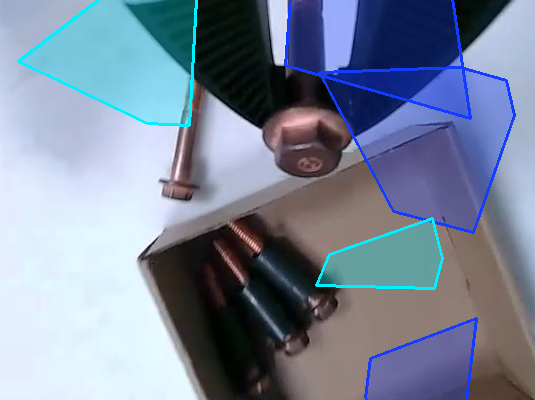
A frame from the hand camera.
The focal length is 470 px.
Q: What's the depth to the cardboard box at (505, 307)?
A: 9.1 inches
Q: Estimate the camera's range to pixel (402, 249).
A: 10.6 inches
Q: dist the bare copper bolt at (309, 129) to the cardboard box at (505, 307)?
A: 6.7 inches
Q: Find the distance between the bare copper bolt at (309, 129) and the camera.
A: 4.6 inches
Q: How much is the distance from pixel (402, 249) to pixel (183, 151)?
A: 5.3 inches
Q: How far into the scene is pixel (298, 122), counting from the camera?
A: 4.7 inches
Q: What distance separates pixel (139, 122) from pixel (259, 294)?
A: 4.4 inches
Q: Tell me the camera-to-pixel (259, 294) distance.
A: 10.0 inches
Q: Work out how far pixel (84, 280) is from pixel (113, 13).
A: 5.7 inches
